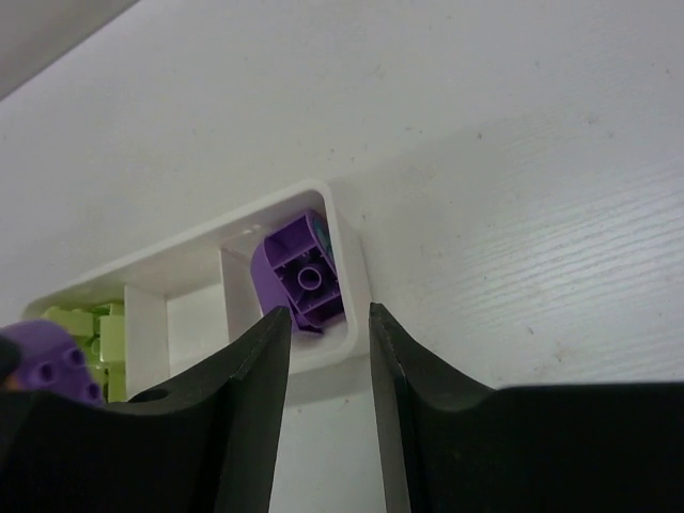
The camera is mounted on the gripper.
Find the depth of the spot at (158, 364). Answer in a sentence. Seen from the camera, the spot at (158, 364) lies at a depth of 30.4 centimeters.
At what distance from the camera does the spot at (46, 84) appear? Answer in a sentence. The estimated depth of the spot at (46, 84) from the camera is 50.8 centimeters.
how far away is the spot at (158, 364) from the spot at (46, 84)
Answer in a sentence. The spot at (46, 84) and the spot at (158, 364) sit about 42.1 centimeters from each other.
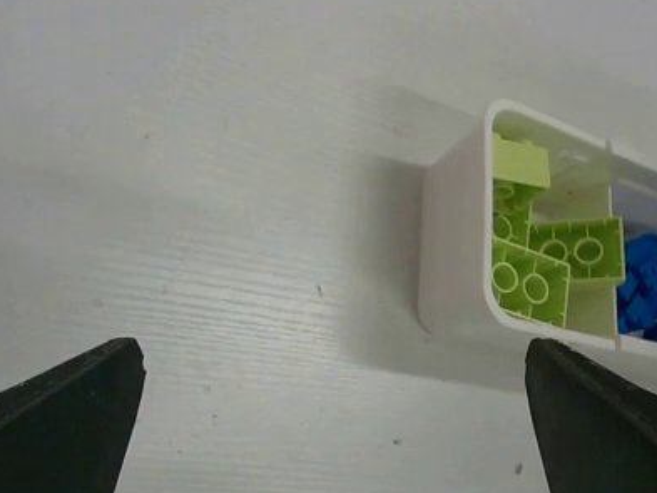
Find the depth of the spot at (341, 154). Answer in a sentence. Seen from the camera, the spot at (341, 154) lies at a depth of 30.4 centimeters.
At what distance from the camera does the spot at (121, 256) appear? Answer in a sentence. The estimated depth of the spot at (121, 256) from the camera is 24.6 centimeters.
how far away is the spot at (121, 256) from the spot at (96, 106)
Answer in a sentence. The spot at (96, 106) and the spot at (121, 256) sit about 5.9 centimeters from each other.
